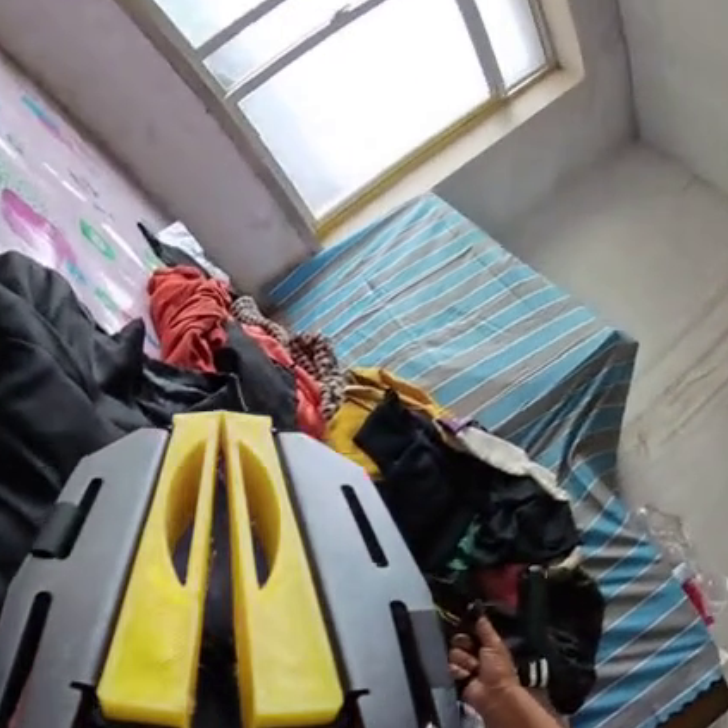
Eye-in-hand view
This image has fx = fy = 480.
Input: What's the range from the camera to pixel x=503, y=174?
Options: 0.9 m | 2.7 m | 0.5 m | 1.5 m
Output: 2.7 m
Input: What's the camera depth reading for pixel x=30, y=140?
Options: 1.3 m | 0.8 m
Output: 0.8 m
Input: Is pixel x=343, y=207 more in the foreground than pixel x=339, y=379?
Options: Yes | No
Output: No
